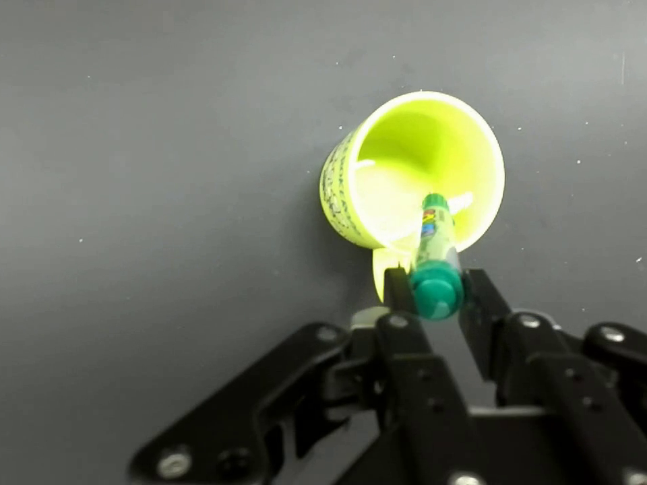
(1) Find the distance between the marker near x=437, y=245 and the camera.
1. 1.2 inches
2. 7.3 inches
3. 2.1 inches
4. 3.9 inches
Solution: 2.
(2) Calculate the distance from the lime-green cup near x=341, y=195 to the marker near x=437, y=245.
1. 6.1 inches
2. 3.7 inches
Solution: 2.
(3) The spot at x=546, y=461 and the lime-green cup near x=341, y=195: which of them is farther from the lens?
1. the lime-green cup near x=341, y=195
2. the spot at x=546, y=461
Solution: 1.
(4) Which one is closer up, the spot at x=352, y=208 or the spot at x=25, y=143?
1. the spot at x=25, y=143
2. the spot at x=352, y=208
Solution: 2.
